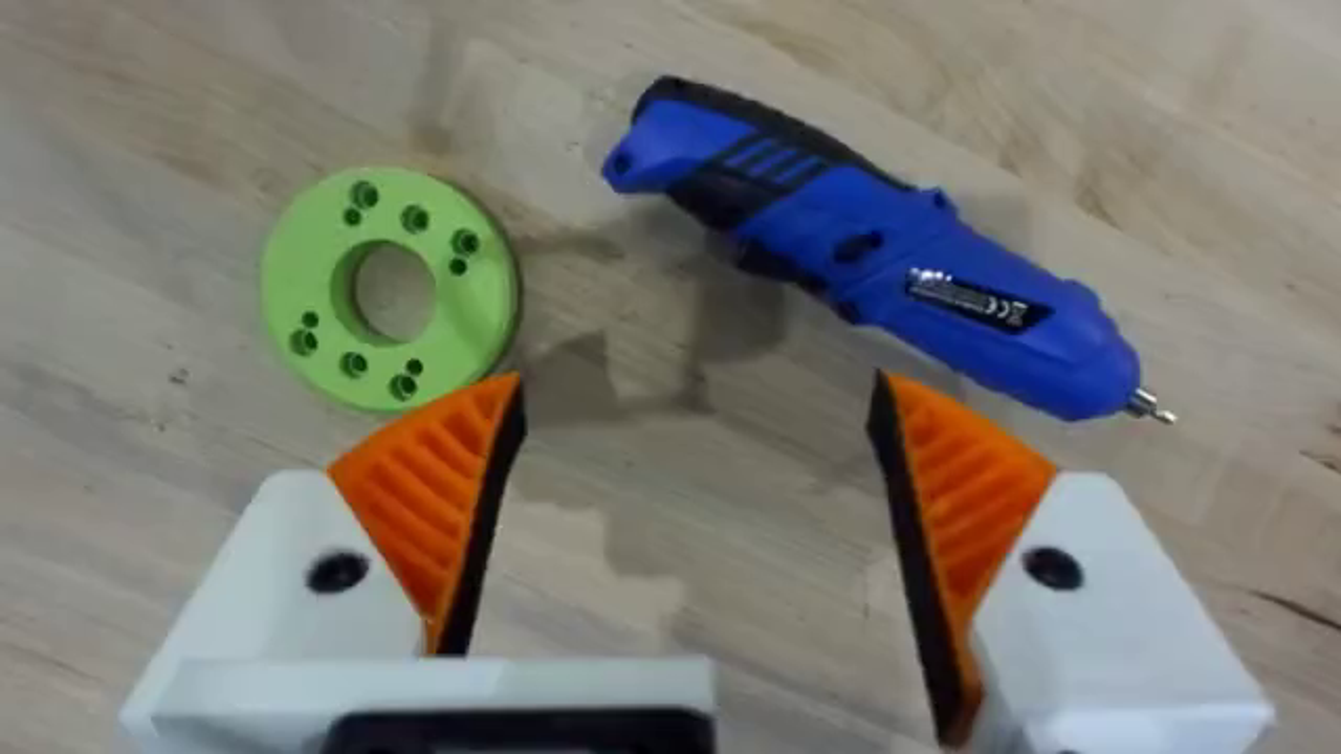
**Question:** How long would a straight line from the blue screwdriver at (881, 218) to the lime-green disc at (390, 287) be (mm)?
**Answer:** approx. 174mm

**Question:** Planning a pinch grasp on the blue screwdriver at (881, 218): how wide is it (mm)?
**Answer:** approx. 50mm

**Question:** Where along the depth axis is the lime-green disc at (390, 287), counting from the camera (mm)?
**Answer:** approx. 279mm

**Question:** What's the span of the blue screwdriver at (881, 218) along its longest direction (mm)?
**Answer:** approx. 188mm

**Question:** Guess how far the blue screwdriver at (881, 218) is from the lens. Report lengths in mm.
**Answer:** approx. 247mm

